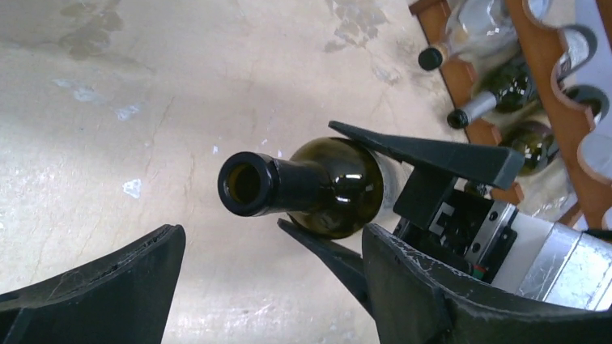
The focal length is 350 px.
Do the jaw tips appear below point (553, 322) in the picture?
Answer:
No.
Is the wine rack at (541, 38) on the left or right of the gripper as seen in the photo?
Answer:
Going by the photo, right.
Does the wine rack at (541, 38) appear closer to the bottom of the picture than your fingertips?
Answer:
No.
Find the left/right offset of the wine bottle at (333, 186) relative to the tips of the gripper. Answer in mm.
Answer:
Best guess: 35 millimetres right.
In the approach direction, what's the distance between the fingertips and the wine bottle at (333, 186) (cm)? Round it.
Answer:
6 centimetres ahead.
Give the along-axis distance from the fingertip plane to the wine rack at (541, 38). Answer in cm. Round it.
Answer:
The wine rack at (541, 38) is 29 centimetres ahead.
